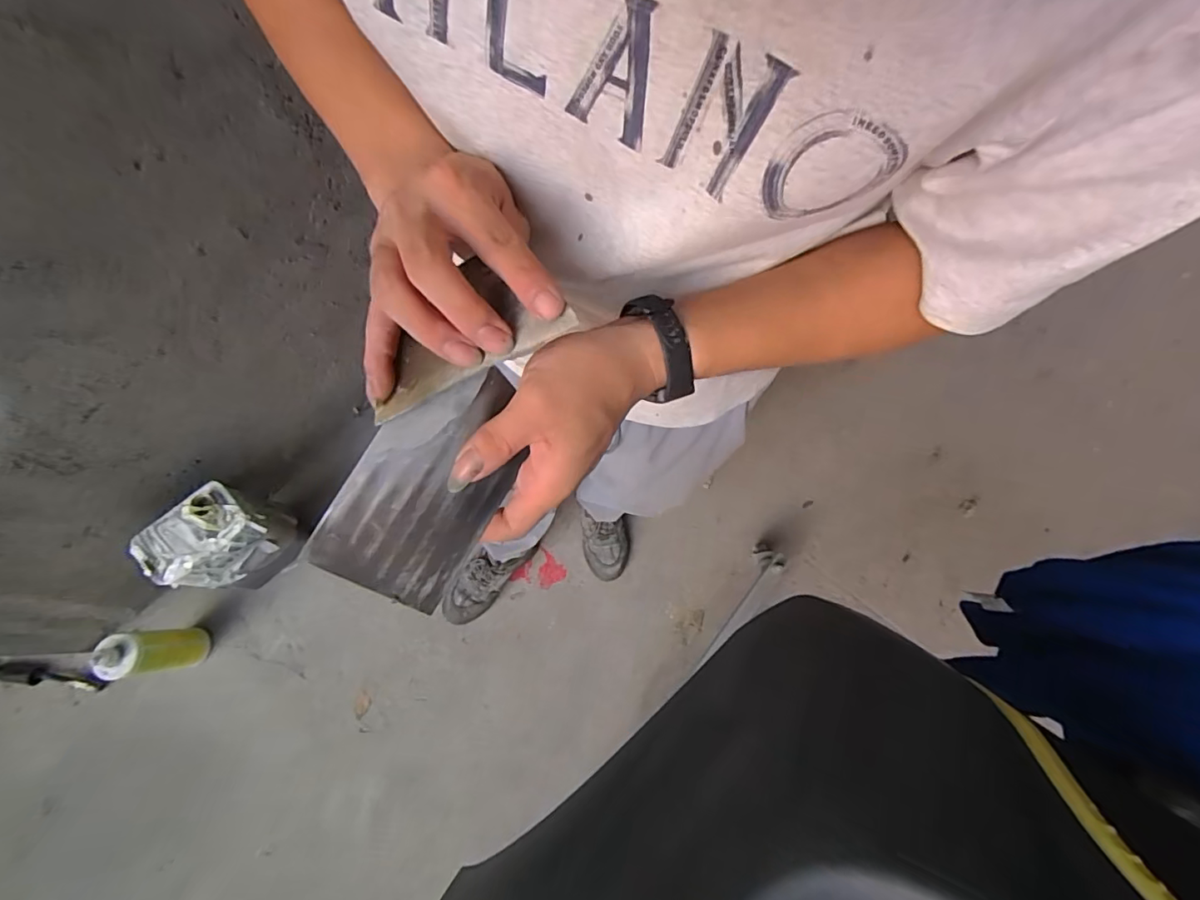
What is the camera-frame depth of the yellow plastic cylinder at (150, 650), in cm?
103.8
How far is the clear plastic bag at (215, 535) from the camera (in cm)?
108.6
